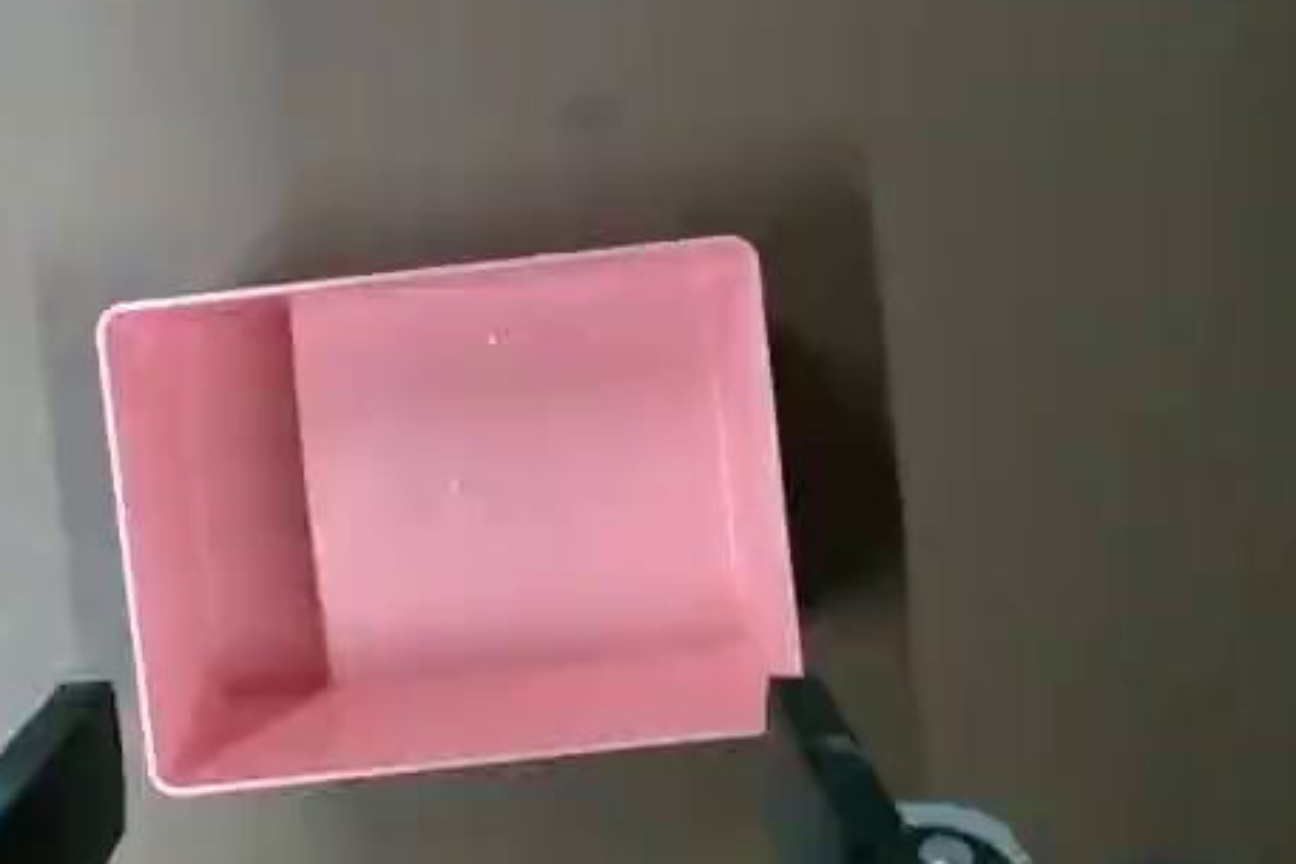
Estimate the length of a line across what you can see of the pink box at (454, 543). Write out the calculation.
Physical size ~ 25.6 cm
Opposite edges: (425, 272), (479, 764)
Size in pixels = sqrt((479 - 425)**2 + (764 - 272)**2) = 495 px
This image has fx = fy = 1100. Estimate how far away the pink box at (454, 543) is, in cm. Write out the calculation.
Depth = focal length * physical size / size in pixels = 1100 * 25.6 / 495 = 56.9 cm
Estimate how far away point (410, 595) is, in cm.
62.0
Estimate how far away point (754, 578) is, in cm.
59.0
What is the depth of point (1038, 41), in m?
0.613
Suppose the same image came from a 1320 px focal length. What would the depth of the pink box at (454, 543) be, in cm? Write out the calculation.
Depth = focal length * physical size / size in pixels = 1320 * 25.6 / 495 = 68.3 cm
